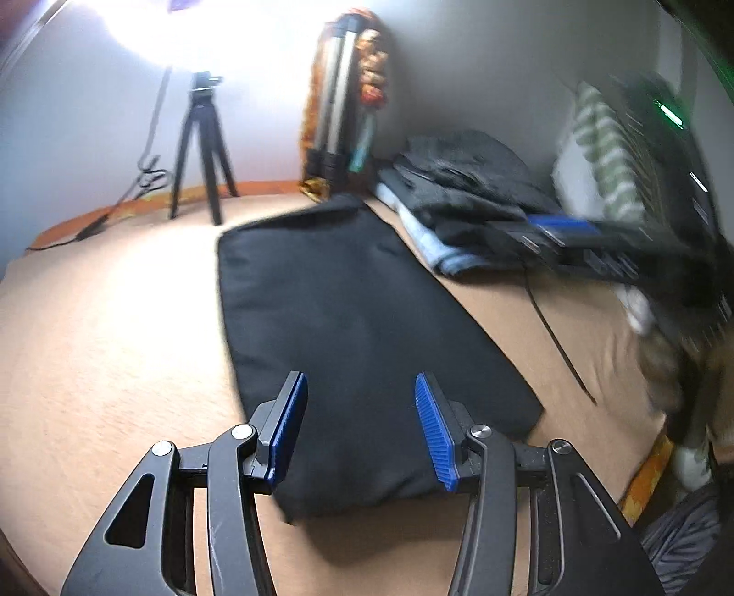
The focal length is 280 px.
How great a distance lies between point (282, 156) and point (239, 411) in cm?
40.8

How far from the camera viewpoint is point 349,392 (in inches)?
6.01

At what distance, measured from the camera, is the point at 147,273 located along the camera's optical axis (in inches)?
9.48

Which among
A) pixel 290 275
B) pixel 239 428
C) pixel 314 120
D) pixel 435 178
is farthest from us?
pixel 314 120

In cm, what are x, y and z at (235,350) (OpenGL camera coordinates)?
(-8.2, -2.9, -16.6)

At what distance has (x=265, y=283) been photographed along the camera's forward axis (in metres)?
0.202

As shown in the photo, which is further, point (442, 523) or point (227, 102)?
point (227, 102)

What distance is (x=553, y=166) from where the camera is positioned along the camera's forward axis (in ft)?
1.777

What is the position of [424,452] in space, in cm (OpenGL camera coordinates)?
(3.3, -8.0, -13.6)

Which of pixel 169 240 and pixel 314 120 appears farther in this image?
pixel 314 120

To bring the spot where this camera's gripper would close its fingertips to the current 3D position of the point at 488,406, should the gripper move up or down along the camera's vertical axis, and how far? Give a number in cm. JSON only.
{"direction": "down", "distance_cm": 2.9}

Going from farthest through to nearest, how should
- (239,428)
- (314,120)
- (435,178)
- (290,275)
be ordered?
(314,120)
(435,178)
(290,275)
(239,428)

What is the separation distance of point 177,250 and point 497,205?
369mm

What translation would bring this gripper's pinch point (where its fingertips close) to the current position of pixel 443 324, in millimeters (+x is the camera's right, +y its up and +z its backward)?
(57, 22, -61)

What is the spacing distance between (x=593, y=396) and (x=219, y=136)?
0.566 meters

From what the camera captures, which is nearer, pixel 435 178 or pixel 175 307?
pixel 175 307

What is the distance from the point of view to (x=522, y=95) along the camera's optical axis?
1.304 feet

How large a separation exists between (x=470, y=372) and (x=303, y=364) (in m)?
0.108

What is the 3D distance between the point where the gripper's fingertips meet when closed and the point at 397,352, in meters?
0.051

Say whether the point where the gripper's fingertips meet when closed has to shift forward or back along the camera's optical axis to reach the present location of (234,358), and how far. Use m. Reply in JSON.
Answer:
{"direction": "forward", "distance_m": 0.031}

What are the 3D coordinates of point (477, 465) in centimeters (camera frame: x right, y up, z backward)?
(3.2, -4.5, -6.6)

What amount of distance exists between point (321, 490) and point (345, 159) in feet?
1.268

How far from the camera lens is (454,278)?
0.318m

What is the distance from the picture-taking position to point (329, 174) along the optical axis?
358 millimetres

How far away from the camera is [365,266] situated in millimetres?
234

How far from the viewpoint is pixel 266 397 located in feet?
0.463

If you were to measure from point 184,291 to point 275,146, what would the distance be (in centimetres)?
29.8
